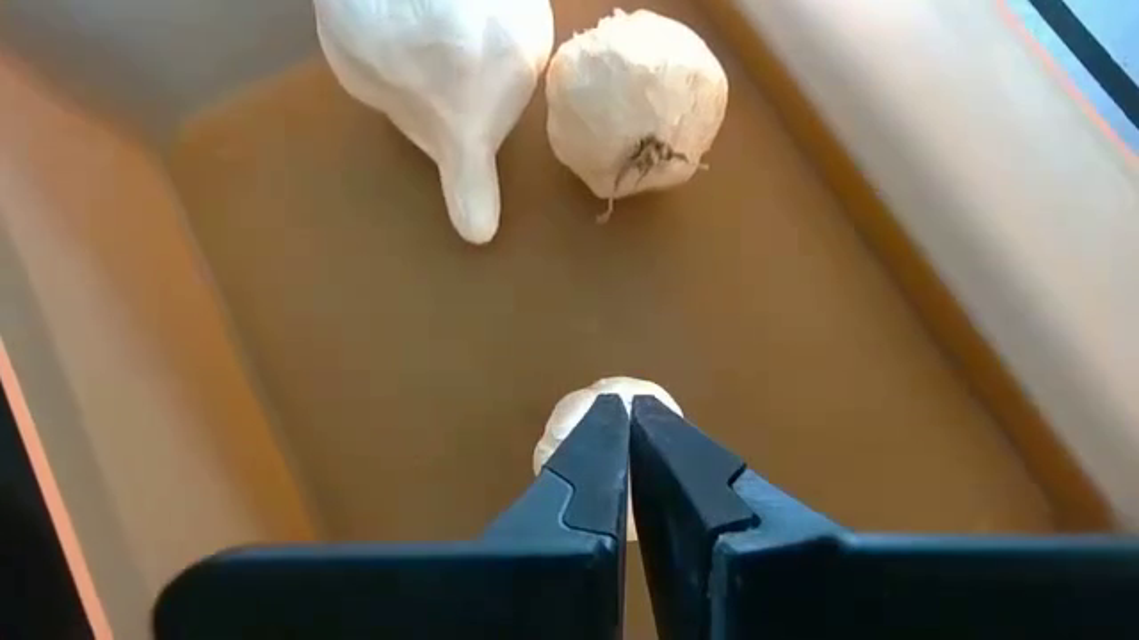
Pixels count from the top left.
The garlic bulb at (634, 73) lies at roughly 13 centimetres from the camera.
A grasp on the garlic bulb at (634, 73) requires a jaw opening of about 4 centimetres.
